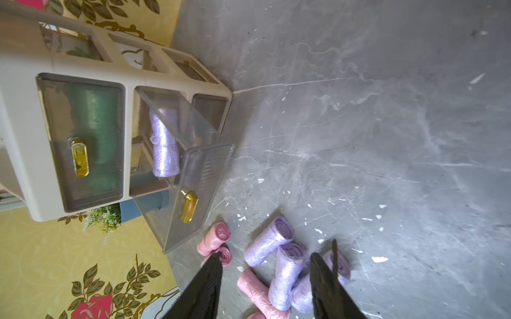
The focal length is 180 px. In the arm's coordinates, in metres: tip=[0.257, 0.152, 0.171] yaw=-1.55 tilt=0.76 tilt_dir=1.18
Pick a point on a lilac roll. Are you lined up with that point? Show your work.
Lilac roll: pixel (277, 235)
Where the gripper would land if lowered straight down: (353, 185)
Offset right in the image: about -0.087 m
Offset up in the image: about -0.083 m
Image right, in the arm's axes = (cos(yaw), sin(yaw)) = (cos(-1.55), sin(-1.55)) = (0.021, -1.000)
Image up, in the arm's axes = (-sin(yaw), cos(yaw)) = (1.000, 0.021)
Move = offset right * image right + offset up * image up = -0.087 * (0.021, -1.000) + (-0.083) * (1.000, 0.021) = (-0.085, 0.085) m
Goal = tip + move = (0.257, 0.152) + (-0.085, 0.085) = (0.172, 0.237) m
Distance to move = sqrt((-0.085)^2 + 0.085^2) = 0.120 m
Lined up (within 0.02 m)? 0.120 >= 0.02, so no
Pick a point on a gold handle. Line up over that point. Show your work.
Gold handle: pixel (78, 148)
Where the gripper would land if lowered straight down: (353, 185)
Offset right in the image: about -0.244 m
Offset up in the image: about 0.040 m
Image right, in the arm's axes = (cos(yaw), sin(yaw)) = (cos(-1.55), sin(-1.55)) = (0.021, -1.000)
Image up, in the arm's axes = (-sin(yaw), cos(yaw)) = (1.000, 0.021)
Move = offset right * image right + offset up * image up = -0.244 * (0.021, -1.000) + 0.040 * (1.000, 0.021) = (0.035, 0.245) m
Goal = tip + move = (0.257, 0.152) + (0.035, 0.245) = (0.292, 0.397) m
Distance to move = sqrt(0.035^2 + 0.245^2) = 0.247 m
Lined up before the move (within 0.02 m)? 0.247 >= 0.02, so no
